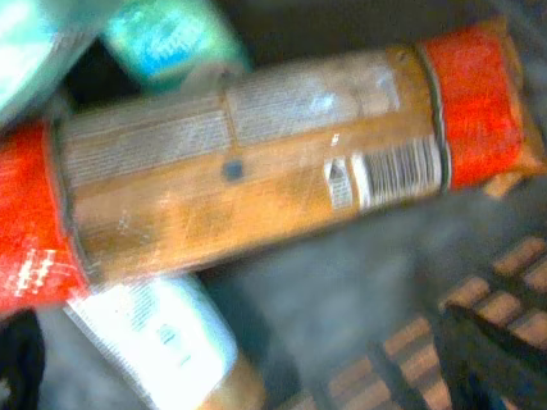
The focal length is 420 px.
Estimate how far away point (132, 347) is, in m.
0.207
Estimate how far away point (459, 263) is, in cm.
23.5
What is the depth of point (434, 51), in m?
0.204
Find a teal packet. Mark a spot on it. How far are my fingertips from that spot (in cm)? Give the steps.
Where the fingertips would meet: at (239, 328), depth ≈ 9.5 cm
Teal packet: at (169, 37), depth ≈ 19.8 cm
Ahead = object depth − fingertip depth = 19.8 − 9.5 = 10.3 cm
Right of the fingertips ≈ -3.4 cm
Down from the fingertips ≈ -10.2 cm
Distance = √(ahead² + right² + down²) = √(10.3² + (-3.4)² + (-10.2)²) = 14.9 cm
